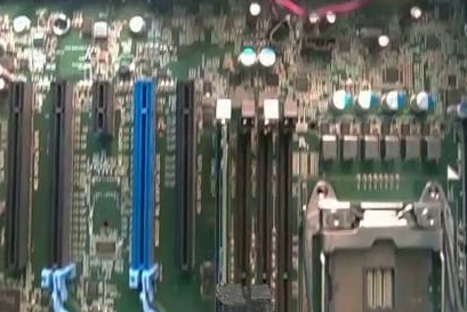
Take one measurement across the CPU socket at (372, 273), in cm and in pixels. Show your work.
Real span ≈ 7.4 cm
Edges: (307, 273), (457, 273)
Apparent span = 457 − 307 = 150 px
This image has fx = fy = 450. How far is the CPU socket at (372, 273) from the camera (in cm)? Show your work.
Depth = focal length × real span ÷ apparent span = 450 × 7.4 ÷ 150 = 22.2 cm
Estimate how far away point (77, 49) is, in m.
0.227
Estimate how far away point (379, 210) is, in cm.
22.1
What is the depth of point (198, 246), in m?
0.223
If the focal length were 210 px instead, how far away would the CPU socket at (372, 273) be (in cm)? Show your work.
Depth = focal length × real span ÷ apparent span = 210 × 7.4 ÷ 150 = 10.4 cm
